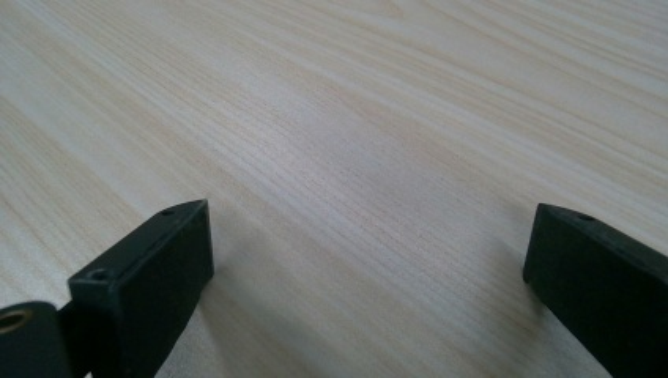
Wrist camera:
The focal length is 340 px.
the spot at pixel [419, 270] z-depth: 0.101 metres
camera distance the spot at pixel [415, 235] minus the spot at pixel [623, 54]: -0.036 metres
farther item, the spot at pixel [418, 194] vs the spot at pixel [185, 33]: The spot at pixel [185, 33]
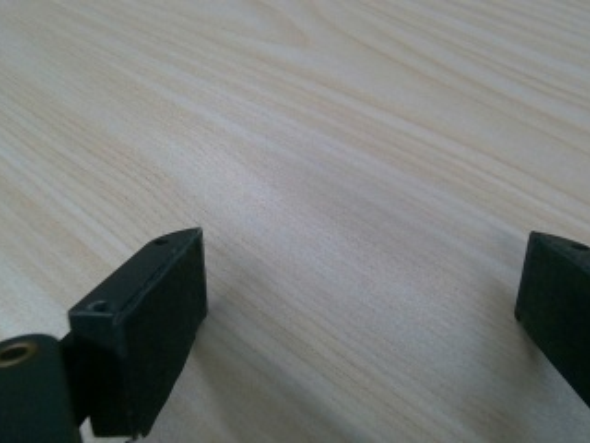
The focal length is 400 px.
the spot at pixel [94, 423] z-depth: 0.064 metres
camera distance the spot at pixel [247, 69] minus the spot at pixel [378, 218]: 0.033 metres
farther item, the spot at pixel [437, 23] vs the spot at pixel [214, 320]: The spot at pixel [437, 23]
